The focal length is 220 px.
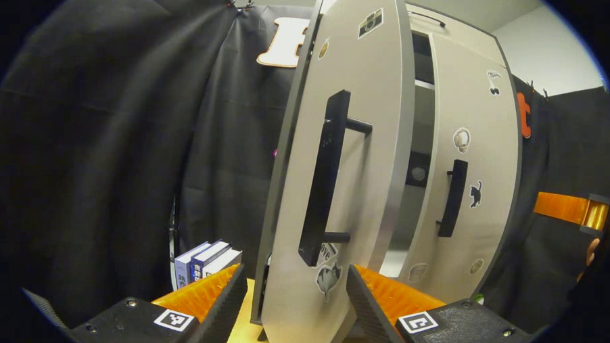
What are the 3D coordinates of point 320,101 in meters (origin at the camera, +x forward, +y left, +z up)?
(0.272, -0.021, 0.105)

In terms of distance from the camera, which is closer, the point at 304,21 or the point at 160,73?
the point at 160,73

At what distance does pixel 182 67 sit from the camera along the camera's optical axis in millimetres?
521

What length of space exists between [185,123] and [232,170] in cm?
24.4

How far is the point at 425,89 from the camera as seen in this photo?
0.379 meters

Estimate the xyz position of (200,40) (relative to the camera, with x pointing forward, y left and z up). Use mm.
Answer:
(554, 358, 519)

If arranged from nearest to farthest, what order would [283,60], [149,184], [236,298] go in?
1. [236,298]
2. [149,184]
3. [283,60]

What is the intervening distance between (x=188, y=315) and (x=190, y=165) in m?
0.686

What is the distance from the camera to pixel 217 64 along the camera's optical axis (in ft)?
2.227

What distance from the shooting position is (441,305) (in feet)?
0.240

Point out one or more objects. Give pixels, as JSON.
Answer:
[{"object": "cabinet", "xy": [464, 42]}]

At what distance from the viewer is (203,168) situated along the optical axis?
0.670 metres

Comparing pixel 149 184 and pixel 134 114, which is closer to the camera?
pixel 134 114

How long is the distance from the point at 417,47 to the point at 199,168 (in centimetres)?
77.0

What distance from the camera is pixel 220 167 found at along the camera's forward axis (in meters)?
0.701

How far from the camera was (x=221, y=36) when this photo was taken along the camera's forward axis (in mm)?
660

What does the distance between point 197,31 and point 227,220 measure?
2.524 ft

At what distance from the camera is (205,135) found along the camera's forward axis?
66.7cm
